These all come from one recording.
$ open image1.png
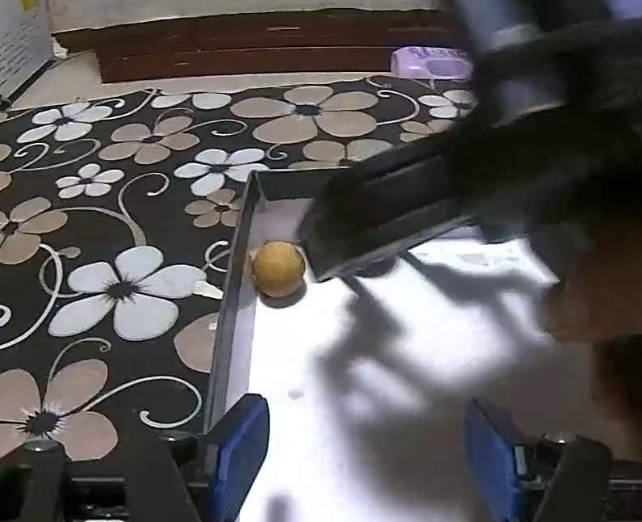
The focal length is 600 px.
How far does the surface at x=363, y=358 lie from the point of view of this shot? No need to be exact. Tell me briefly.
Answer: About 240mm.
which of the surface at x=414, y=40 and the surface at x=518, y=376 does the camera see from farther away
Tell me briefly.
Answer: My answer is the surface at x=414, y=40.
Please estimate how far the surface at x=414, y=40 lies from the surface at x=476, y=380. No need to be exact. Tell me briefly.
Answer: It comes to 1592mm.
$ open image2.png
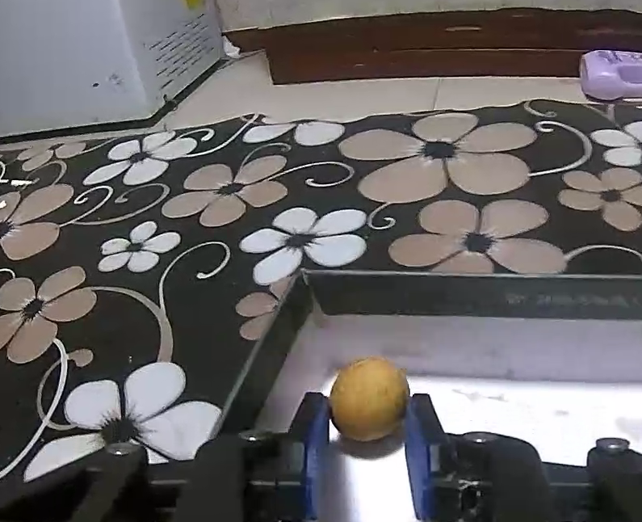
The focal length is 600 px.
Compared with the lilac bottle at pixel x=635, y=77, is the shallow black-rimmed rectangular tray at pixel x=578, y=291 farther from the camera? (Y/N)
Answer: N.
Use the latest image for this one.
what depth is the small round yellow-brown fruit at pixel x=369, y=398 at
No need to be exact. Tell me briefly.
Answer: 157mm from the camera.
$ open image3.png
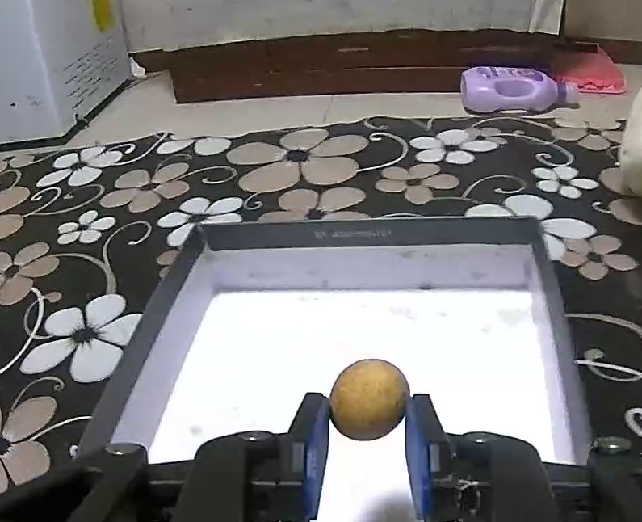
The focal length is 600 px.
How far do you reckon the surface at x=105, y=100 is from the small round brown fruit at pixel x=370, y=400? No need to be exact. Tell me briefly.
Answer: 2088mm
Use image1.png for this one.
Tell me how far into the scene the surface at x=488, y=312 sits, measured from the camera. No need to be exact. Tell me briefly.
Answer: About 258mm from the camera.
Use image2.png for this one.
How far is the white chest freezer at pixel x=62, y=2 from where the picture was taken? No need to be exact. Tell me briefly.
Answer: Roughly 1491mm.
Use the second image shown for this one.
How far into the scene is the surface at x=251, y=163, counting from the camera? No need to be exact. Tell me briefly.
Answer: About 345mm from the camera.
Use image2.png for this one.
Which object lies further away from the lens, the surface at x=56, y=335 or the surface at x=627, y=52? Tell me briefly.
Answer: That would be the surface at x=627, y=52.
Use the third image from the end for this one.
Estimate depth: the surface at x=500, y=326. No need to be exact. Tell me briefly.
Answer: About 250mm.
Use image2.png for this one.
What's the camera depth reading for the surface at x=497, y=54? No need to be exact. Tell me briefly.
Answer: 1495mm from the camera.
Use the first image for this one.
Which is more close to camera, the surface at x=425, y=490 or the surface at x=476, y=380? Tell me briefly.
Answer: The surface at x=425, y=490 is in front.
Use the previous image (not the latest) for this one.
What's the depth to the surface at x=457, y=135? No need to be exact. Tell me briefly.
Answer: The surface at x=457, y=135 sits about 329mm away.
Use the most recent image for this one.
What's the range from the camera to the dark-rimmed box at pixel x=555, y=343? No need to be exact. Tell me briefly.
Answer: Its depth is about 227mm.
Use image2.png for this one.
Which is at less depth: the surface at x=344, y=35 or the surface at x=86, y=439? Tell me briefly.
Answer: The surface at x=86, y=439, I think.
